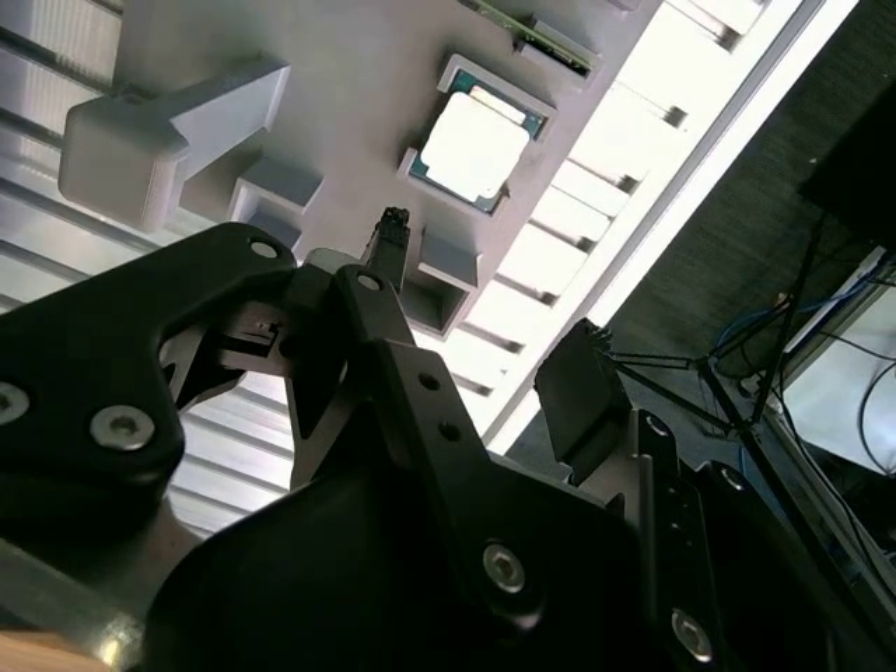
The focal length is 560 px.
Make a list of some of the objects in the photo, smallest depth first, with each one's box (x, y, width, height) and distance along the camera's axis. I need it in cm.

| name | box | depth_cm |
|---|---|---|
| gray plastic block | [59, 59, 231, 172] | 15.1 |
| green memory module | [458, 0, 133, 77] | 23.7 |
| gray plastic block | [517, 15, 84, 75] | 23.9 |
| gray plastic block | [437, 53, 120, 84] | 25.2 |
| gray plastic block | [228, 157, 94, 92] | 25.9 |
| gray plastic block | [398, 148, 109, 70] | 27.6 |
| gray plastic block | [419, 230, 60, 61] | 29.0 |
| black monitor | [801, 84, 95, 167] | 104.3 |

